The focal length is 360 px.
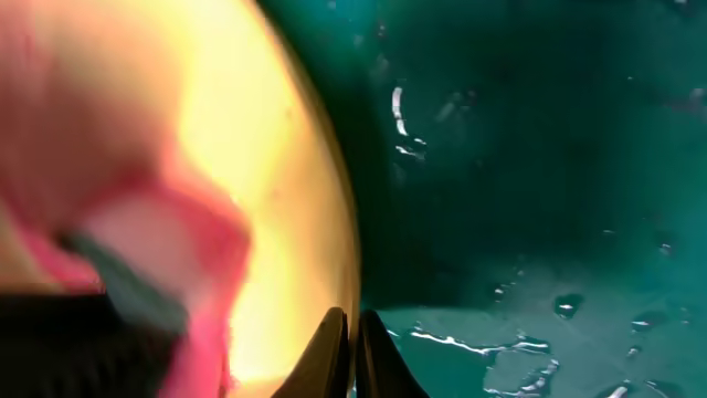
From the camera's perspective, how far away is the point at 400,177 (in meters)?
0.087

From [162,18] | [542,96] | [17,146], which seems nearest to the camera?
[542,96]

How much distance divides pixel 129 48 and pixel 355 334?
0.104m

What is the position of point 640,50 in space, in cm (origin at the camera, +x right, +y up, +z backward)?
(5.1, 2.6, -6.2)

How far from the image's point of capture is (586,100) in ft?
0.221

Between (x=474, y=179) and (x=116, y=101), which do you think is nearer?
(x=474, y=179)

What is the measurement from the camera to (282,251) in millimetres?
109

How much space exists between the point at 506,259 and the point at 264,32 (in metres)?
0.080

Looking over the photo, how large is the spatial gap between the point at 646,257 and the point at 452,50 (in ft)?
0.190

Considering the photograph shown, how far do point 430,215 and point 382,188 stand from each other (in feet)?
0.044

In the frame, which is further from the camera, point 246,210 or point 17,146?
point 17,146

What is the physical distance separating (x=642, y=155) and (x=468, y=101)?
0.110 ft

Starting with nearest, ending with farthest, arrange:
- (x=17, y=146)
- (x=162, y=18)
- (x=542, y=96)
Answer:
(x=542, y=96) < (x=162, y=18) < (x=17, y=146)

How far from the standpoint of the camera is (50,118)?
0.407 feet

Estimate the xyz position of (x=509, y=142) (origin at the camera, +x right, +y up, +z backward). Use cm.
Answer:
(3.3, 1.2, -7.5)

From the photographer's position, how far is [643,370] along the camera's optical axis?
0.261 feet

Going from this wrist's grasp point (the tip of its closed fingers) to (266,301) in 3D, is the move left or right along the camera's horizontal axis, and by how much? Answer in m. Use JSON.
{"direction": "left", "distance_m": 0.027}

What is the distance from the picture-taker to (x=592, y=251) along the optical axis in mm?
76

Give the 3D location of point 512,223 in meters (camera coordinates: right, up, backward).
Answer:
(0.036, -0.006, -0.080)

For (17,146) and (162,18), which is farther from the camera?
(17,146)

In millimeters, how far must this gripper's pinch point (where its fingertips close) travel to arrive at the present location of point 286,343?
36

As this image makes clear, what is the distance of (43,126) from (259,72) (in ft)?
0.303

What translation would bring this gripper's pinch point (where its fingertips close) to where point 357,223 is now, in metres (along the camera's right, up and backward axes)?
(0.002, 0.028, -0.002)

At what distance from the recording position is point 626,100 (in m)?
0.065

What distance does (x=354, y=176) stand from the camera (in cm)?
9.2

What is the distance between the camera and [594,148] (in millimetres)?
70

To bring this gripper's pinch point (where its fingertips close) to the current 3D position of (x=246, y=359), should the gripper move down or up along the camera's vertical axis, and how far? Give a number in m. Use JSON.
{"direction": "down", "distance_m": 0.024}
